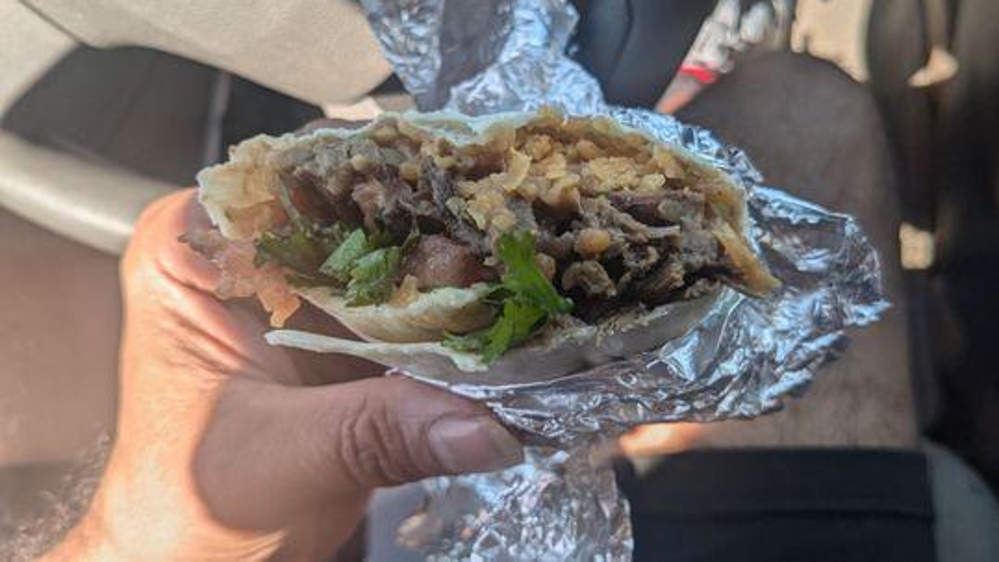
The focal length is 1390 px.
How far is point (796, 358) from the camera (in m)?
0.354
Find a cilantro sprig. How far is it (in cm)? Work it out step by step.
Position in the image: (514, 301)
Endpoints: (484, 360), (534, 240)
Apparent size = √((534 − 484)² + (360 − 240)²) = 130 px
True size ≈ 2.5 cm
Distance from the camera = focal length × true size / apparent size = 1390 × 2.5 / 130 = 26.7 cm
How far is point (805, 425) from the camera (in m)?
0.389
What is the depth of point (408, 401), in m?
0.316
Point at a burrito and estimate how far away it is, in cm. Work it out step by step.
Position in the image: (479, 238)
Endpoints: (184, 238), (757, 255)
Apparent size = √((757 − 184)² + (255 − 238)²) = 573 px
True size ≈ 11.5 cm
Distance from the camera = focal length × true size / apparent size = 1390 × 11.5 / 573 = 27.9 cm
